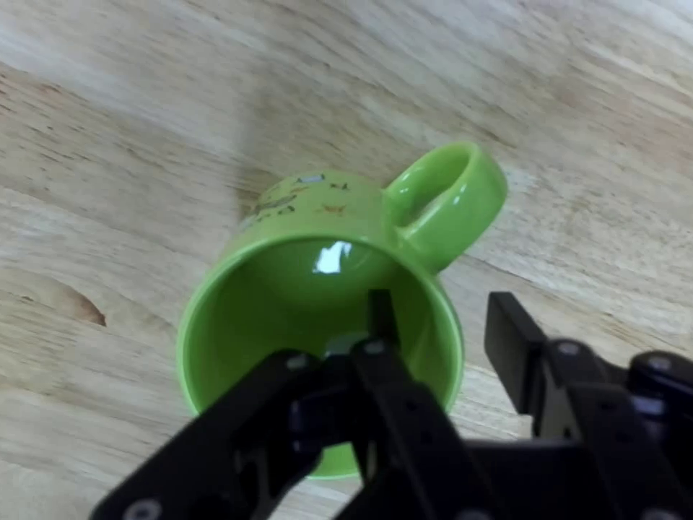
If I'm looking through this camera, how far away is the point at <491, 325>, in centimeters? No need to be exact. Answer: 16 cm.
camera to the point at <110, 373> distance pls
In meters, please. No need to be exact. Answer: Maybe 0.27 m.
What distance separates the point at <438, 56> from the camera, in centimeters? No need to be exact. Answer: I'd estimate 22 cm.
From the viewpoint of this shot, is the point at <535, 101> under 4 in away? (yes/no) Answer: no
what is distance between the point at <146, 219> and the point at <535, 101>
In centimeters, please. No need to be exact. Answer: Around 18 cm, point to point.
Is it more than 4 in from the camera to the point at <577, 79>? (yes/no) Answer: yes
